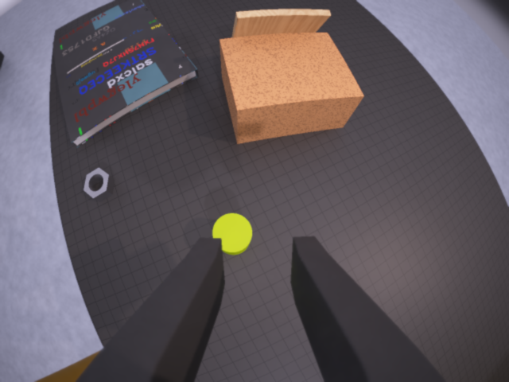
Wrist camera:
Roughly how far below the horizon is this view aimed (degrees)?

72°.

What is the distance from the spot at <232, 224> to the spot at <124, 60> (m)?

0.235 metres.

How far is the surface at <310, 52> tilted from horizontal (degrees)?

0°.

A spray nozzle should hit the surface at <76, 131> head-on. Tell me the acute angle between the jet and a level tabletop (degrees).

89°.

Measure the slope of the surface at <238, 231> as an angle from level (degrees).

0°.

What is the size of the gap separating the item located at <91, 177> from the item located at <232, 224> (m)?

0.106 metres.

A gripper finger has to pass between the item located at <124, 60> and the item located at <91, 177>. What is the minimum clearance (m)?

0.048 metres.

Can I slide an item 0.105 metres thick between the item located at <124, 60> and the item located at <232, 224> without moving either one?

Yes.

